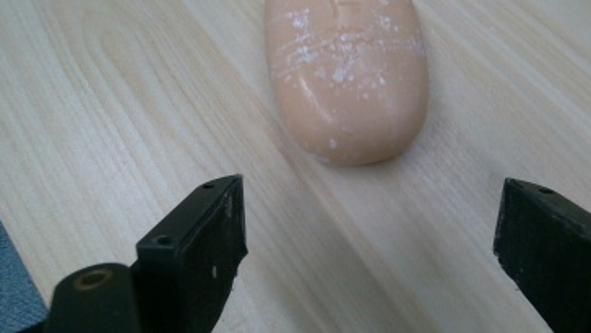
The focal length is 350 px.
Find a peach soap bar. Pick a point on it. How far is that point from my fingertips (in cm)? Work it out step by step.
Where the fingertips would meet: pixel (363, 190), depth ≈ 11.2 cm
Peach soap bar: pixel (345, 65), depth ≈ 11.9 cm
Forward = object depth − fingertip depth = 11.9 − 11.2 = 0.7 cm
Right of the fingertips ≈ -0.6 cm
Down from the fingertips ≈ -4.2 cm
Distance = √(forward² + right² + down²) = √(0.7² + (-0.6)² + (-4.2)²) = 4.3 cm
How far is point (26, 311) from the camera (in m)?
0.130
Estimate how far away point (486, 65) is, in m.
0.146
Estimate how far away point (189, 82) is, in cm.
14.7
